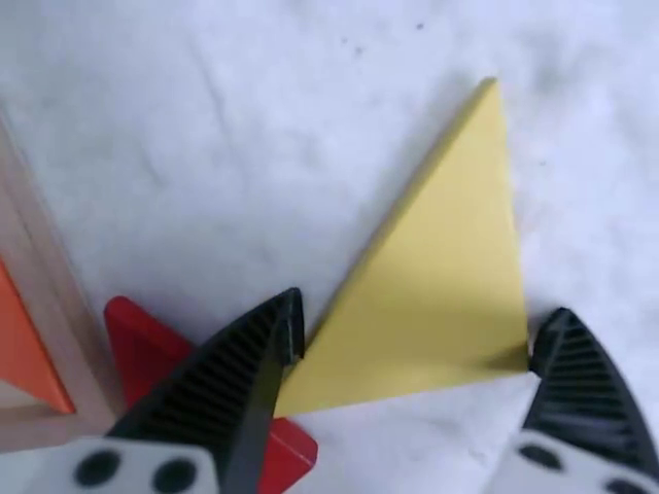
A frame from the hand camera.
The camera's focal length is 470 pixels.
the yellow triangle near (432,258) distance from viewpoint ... 10.6 centimetres
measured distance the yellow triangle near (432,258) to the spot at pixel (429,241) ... 0.4 centimetres
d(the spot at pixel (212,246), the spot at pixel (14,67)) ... 5.9 centimetres
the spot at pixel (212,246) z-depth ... 11.5 centimetres
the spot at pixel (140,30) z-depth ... 9.9 centimetres
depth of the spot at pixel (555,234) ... 10.4 centimetres
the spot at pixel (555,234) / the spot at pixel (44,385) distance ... 13.0 centimetres
